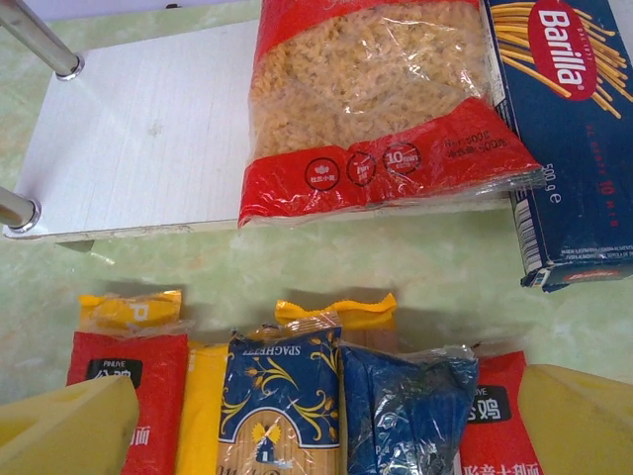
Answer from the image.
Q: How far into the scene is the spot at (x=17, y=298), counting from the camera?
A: roughly 370 mm
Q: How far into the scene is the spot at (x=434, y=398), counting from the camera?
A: roughly 218 mm
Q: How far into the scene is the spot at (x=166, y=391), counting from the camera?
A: roughly 267 mm
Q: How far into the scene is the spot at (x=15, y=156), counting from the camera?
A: roughly 441 mm
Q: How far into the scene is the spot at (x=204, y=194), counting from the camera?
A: roughly 290 mm
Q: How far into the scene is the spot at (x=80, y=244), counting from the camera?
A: roughly 378 mm
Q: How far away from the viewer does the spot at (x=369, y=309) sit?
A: roughly 281 mm
